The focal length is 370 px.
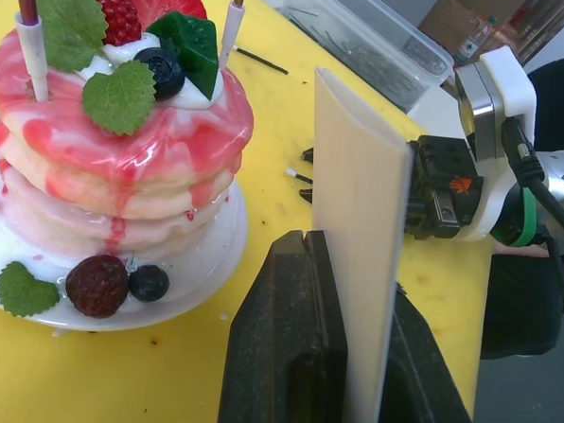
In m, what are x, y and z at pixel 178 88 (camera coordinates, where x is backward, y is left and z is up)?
(-0.097, 0.027, 0.032)

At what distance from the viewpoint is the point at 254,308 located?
0.066m

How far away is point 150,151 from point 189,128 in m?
0.014

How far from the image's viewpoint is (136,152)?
0.305ft

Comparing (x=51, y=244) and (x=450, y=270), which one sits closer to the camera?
(x=51, y=244)

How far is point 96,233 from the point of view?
0.363 ft

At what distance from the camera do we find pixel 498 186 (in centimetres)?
20.3

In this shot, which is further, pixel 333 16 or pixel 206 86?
pixel 333 16

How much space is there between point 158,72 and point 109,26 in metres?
0.017

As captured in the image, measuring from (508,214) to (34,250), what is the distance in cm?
23.8

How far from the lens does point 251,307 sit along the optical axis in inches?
2.66

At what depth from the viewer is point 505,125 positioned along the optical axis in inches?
6.30

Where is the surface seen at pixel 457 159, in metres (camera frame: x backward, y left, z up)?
(-0.216, -0.102, 0.030)

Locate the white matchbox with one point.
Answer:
(357, 268)

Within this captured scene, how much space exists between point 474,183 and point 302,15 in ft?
1.012

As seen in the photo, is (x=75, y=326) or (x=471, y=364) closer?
(x=75, y=326)

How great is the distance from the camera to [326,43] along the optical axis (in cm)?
42.7

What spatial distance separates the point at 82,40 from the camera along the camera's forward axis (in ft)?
0.302
